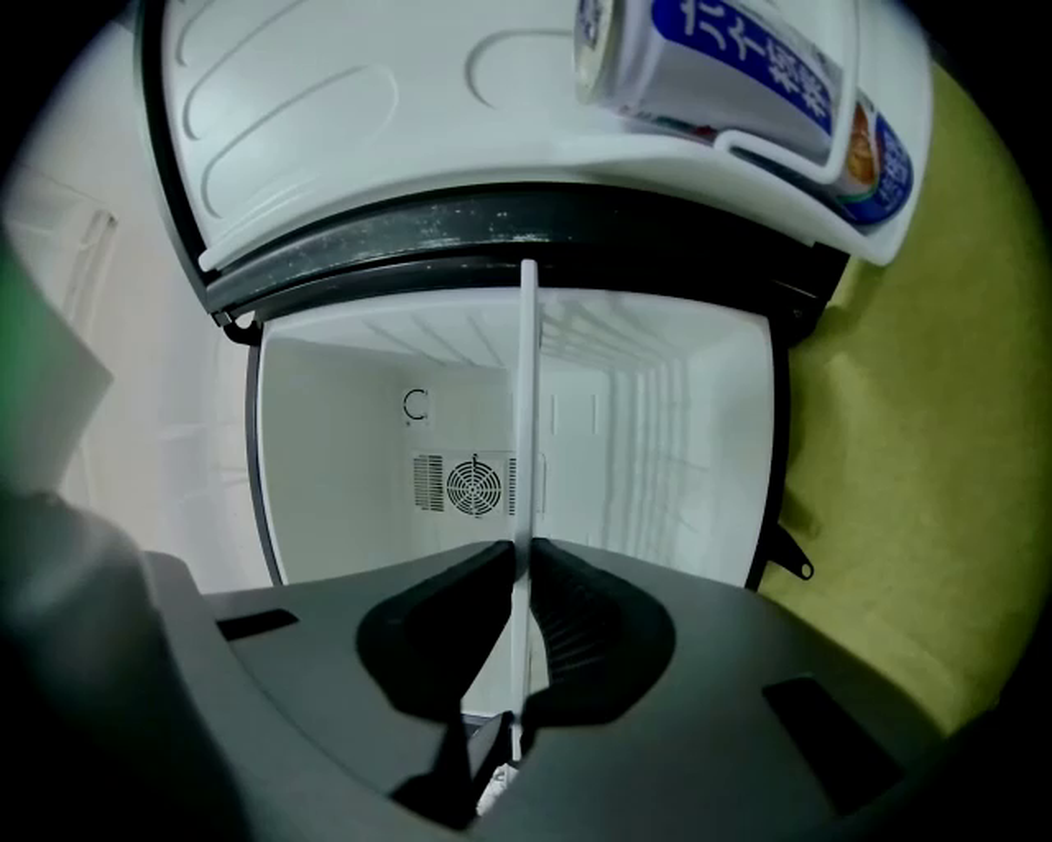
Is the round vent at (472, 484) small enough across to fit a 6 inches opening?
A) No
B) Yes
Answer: B
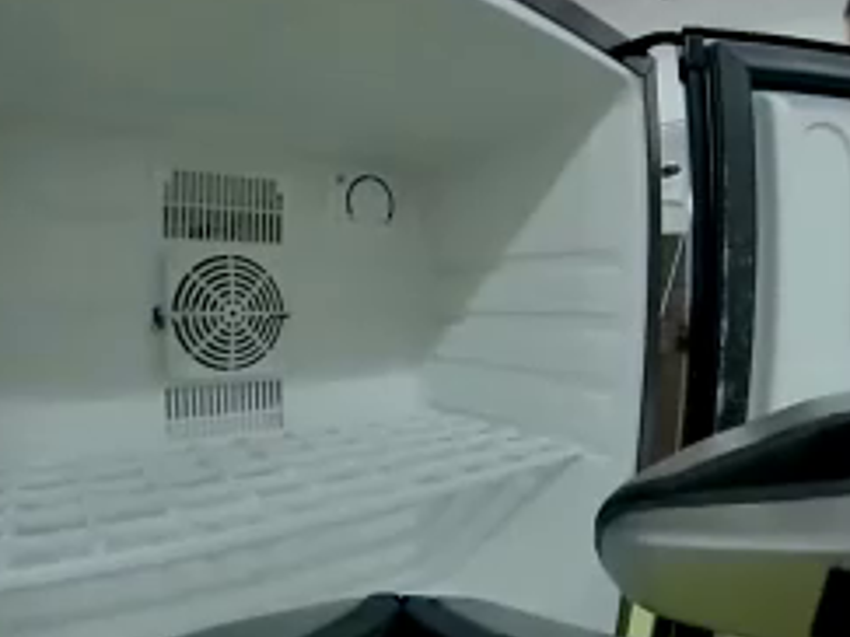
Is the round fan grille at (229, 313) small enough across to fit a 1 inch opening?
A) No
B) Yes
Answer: A
